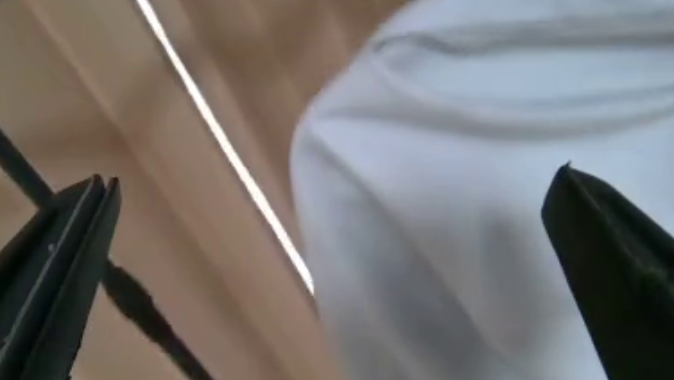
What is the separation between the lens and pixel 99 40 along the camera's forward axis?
2.229 ft

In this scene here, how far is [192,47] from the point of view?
707 mm

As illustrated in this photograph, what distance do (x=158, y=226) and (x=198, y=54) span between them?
283 mm

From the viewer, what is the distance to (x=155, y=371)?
3.313ft

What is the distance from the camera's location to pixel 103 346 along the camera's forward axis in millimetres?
923

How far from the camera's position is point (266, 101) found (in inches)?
31.25

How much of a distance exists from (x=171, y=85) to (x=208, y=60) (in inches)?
2.20

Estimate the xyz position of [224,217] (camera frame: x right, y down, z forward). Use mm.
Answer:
(-168, 40, 867)

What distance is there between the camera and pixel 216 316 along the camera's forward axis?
38.93 inches

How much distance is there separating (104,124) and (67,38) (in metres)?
0.123

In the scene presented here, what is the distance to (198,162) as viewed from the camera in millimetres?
797

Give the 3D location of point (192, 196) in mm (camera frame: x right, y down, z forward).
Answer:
(-210, 8, 842)

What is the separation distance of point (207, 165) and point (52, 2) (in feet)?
0.897

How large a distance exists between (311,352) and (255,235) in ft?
1.030

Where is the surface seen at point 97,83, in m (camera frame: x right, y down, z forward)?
(-0.299, -0.134, 0.719)

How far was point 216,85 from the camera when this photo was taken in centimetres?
73.7

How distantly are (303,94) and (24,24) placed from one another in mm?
358

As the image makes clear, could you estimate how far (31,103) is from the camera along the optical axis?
0.691 meters
